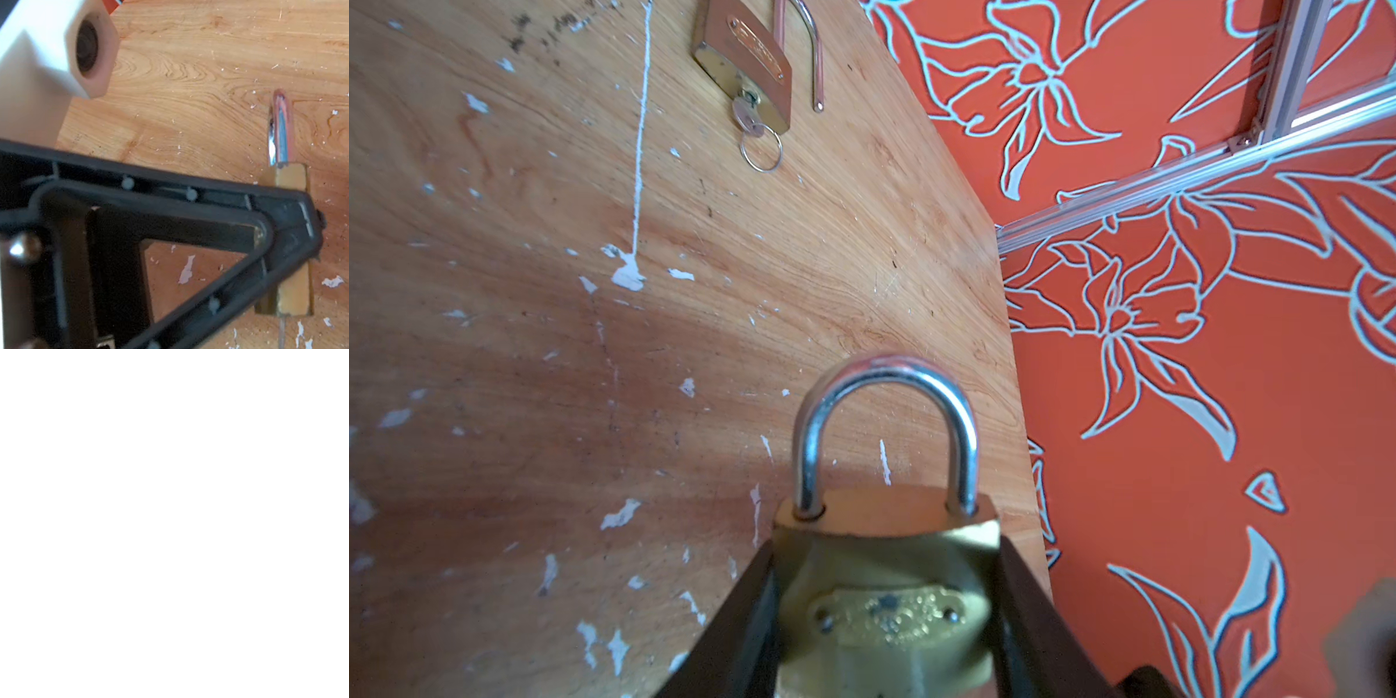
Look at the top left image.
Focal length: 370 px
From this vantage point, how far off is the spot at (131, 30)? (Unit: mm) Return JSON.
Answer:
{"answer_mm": 578}
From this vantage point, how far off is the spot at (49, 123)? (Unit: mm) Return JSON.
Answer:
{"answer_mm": 153}
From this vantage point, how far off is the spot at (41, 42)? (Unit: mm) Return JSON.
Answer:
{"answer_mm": 139}
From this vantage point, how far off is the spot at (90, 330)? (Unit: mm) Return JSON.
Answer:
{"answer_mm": 95}
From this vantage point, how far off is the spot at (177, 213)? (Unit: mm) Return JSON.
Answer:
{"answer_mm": 96}
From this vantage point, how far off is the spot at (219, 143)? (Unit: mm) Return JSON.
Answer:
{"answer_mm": 311}
